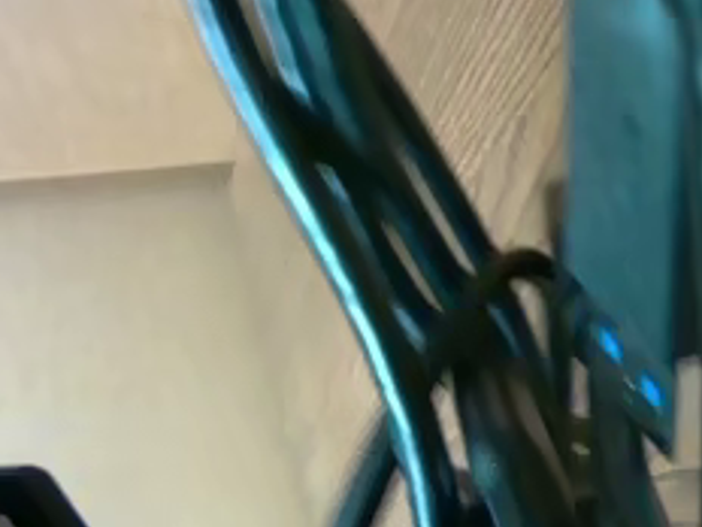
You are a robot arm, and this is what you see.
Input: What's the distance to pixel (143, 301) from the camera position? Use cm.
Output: Maybe 96.7 centimetres.
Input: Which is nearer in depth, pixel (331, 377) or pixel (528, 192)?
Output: Pixel (528, 192) is nearer the lens.
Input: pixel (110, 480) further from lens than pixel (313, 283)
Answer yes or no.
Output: Yes
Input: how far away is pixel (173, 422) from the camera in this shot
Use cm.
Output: Estimated at 93.5 centimetres.
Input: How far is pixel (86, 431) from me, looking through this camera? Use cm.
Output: The camera is 91.7 centimetres from pixel (86, 431).
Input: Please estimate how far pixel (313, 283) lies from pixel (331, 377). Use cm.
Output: 6.7 centimetres or so.
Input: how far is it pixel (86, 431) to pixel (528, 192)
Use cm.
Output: The distance is about 67.7 centimetres.
